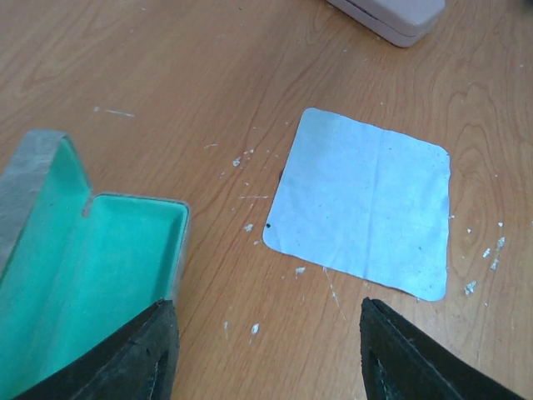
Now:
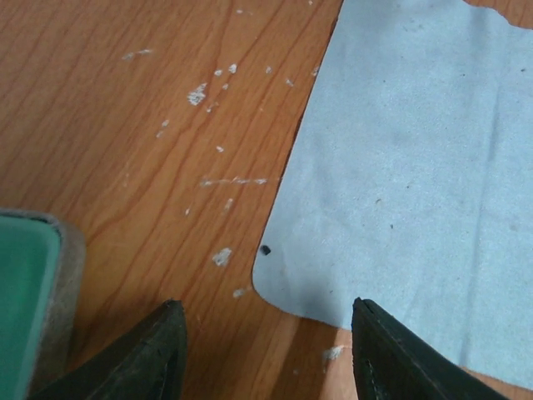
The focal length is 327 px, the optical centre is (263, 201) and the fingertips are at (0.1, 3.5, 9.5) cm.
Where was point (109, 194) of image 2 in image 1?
[199, 201]
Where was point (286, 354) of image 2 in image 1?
[278, 269]
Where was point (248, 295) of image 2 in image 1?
[260, 243]
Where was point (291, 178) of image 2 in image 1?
[279, 196]
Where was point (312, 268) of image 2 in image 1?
[289, 234]
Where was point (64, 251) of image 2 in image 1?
[189, 214]
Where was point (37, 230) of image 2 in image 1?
[179, 207]
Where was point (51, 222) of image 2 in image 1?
[184, 204]
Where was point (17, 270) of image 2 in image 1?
[168, 226]
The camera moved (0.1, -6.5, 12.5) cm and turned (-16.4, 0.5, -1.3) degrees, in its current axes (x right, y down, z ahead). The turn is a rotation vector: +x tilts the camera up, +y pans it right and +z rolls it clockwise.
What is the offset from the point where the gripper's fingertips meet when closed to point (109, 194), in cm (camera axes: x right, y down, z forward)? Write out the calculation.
In image 1: (199, 201)
Lens distortion: small
With the camera's turn undone = (199, 201) rotated by (16.4, -0.5, 1.3) degrees = (194, 103)
Shift in y = 103 − 194 = -91 px
Pixels from centre = 103 − 201 = -98 px
Depth = (focal length × move down − pixels from centre × move ahead) / shift = (327 × (-6.5) − (-98) × 12.5) / (-91) = (-2125.5 − (-1225)) / (-91) = -900.5 / (-91) = 9.9 cm
Right of the camera = (x − centre x) × depth / focal length = (109 − 263) × 9.9 / 327 = -4.7 cm
Down from the camera = (y − centre y) × depth / focal length = (194 − 201) × 9.9 / 327 = -0.2 cm
From the fingertips = (right, down, depth) − fingertips = (-4.7, -0.2, 9.9) − (0.1, 3.5, 9.5) = (-4.8, -3.7, 0.4) cm
Is that point where the fingertips would close? no
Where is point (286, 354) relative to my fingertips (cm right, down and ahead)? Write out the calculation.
In image 1: (278, 269)
Lens distortion: small
With the camera's turn undone = (278, 269) rotated by (16.4, -0.5, 1.3) degrees = (274, 175)
Shift in y = 175 − 354 = -179 px
Pixels from centre = 175 − 201 = -26 px
Depth = (focal length × move down − pixels from centre × move ahead) / shift = (327 × (-6.5) − (-26) × 12.5) / (-179) = (-2125.5 − (-325)) / (-179) = -1800.5 / (-179) = 10.1 cm
Right of the camera = (x − centre x) × depth / focal length = (286 − 263) × 10.1 / 327 = 0.7 cm
Down from the camera = (y − centre y) × depth / focal length = (354 − 201) × 10.1 / 327 = 4.7 cm
From the fingertips = (right, down, depth) − fingertips = (0.7, 4.7, 10.1) − (0.1, 3.5, 9.5) = (0.6, 1.2, 0.6) cm
Is that point where the fingertips would close? maybe
